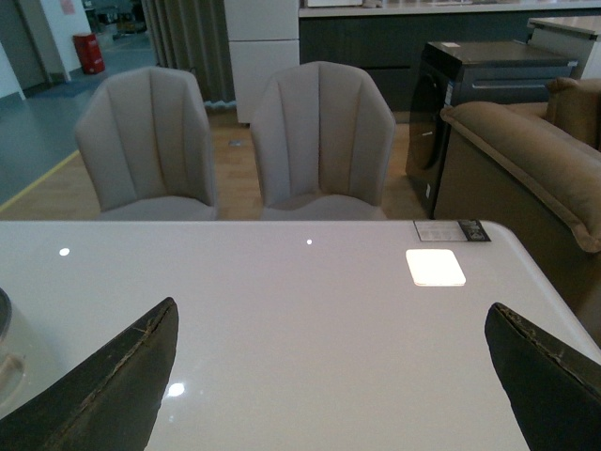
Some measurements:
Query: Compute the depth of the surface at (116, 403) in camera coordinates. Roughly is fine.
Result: The distance between the lens and the surface at (116, 403) is 3 inches.
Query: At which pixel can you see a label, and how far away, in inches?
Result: (453, 230), 30 inches
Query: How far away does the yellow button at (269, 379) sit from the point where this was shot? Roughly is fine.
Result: I can't see the yellow button here.
